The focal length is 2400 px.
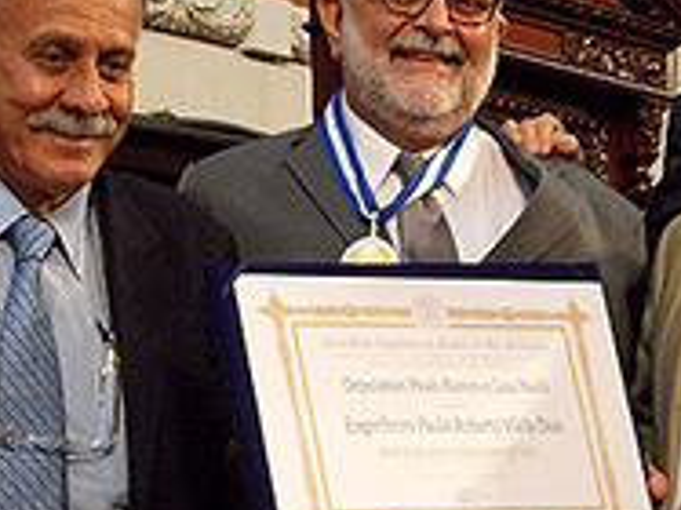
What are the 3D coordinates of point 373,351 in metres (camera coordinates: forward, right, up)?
(3.07, 0.04, -0.12)

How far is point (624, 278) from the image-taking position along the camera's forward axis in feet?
11.5

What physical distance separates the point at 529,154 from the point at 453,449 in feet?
2.31

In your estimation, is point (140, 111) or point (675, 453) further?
point (140, 111)

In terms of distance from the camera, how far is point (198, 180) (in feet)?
11.6

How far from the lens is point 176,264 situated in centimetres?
321

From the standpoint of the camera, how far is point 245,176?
11.4 feet

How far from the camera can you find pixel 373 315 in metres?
3.10

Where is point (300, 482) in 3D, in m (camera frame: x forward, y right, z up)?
(2.94, -0.05, -0.28)

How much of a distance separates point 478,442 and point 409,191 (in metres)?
0.50

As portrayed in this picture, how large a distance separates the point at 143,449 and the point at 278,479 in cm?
22

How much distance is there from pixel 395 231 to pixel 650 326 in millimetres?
385

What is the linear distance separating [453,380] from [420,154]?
0.50 m

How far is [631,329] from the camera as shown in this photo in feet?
11.4

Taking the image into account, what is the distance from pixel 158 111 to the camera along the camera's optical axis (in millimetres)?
6419

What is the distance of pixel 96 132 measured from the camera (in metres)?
3.12

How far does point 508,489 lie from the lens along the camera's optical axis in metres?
3.05

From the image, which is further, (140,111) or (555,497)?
(140,111)

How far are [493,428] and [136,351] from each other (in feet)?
1.54

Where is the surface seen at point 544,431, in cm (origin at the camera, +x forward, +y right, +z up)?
(310, 26, -23)

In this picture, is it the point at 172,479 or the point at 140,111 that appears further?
the point at 140,111
